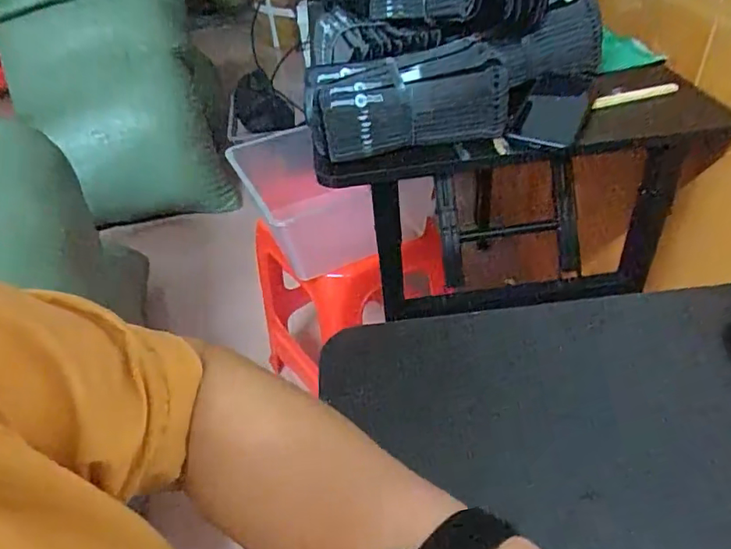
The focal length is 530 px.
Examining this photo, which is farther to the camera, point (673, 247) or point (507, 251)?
point (673, 247)

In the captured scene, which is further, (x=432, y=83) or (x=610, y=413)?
(x=432, y=83)

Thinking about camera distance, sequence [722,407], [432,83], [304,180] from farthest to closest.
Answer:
[304,180] → [432,83] → [722,407]

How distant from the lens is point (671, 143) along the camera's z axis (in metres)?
0.60

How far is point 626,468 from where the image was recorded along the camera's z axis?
39.3 cm

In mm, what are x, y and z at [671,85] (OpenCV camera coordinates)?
(372, -230, 640)

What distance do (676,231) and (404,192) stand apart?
486 mm

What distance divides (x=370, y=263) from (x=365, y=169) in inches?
11.06

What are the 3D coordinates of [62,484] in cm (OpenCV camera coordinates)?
(-11.5, 8.0, 20.3)

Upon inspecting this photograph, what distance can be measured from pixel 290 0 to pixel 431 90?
1.93 m

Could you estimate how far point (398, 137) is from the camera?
582 mm

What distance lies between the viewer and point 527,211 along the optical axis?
0.69 meters

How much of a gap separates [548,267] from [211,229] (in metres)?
1.17

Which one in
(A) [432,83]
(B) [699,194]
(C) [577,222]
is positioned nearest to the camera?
(A) [432,83]

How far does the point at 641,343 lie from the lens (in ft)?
1.33

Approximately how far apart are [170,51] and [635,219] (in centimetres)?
139.6

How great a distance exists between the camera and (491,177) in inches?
25.06

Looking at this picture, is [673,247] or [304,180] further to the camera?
[304,180]

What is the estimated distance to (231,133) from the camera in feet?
4.45

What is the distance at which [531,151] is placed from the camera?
59.6cm

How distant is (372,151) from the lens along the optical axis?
1.941ft

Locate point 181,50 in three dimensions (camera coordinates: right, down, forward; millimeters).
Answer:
(-535, -651, 1542)

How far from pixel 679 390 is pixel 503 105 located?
1.101 ft
